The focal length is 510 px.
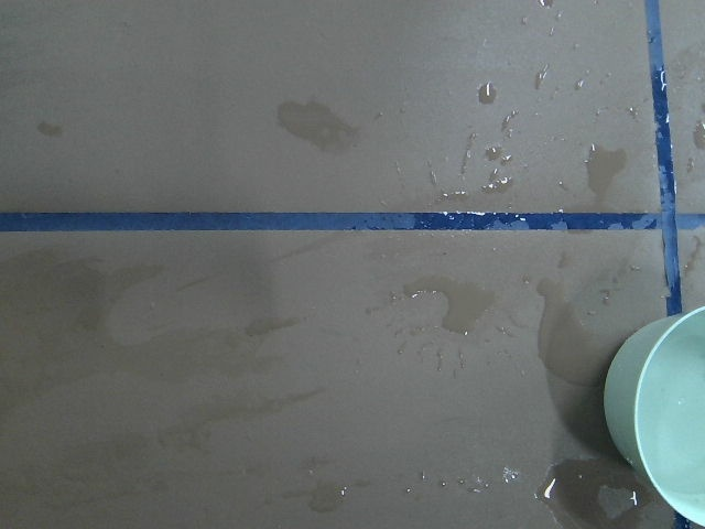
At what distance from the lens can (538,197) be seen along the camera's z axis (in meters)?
0.307

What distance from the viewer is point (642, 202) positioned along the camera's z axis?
31.6cm

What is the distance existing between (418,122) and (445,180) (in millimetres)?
37

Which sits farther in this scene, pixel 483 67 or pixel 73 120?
pixel 483 67

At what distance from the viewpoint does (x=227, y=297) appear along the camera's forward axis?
0.916 ft

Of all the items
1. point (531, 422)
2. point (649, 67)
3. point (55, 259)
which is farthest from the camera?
point (649, 67)

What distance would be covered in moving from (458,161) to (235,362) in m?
0.171

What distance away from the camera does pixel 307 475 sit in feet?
0.916

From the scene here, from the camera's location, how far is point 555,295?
0.999 ft

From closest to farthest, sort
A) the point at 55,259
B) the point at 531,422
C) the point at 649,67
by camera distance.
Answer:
the point at 55,259, the point at 531,422, the point at 649,67

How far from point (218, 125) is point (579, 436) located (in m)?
0.275

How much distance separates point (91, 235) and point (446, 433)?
0.222 metres

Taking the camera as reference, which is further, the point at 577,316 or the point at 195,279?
the point at 577,316

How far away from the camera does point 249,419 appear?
277 millimetres

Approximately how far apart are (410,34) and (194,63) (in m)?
0.126

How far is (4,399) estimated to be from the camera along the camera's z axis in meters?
0.261

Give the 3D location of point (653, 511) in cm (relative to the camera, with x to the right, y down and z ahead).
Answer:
(18.0, 14.6, 30.4)

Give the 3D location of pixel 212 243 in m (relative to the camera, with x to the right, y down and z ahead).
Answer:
(-0.077, -0.013, 0.280)

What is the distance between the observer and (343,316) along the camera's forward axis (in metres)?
0.287

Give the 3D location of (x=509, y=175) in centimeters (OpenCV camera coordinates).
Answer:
(9.3, -5.5, 30.5)

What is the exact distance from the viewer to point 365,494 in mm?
283

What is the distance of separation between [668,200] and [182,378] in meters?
0.308

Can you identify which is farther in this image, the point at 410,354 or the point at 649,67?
the point at 649,67
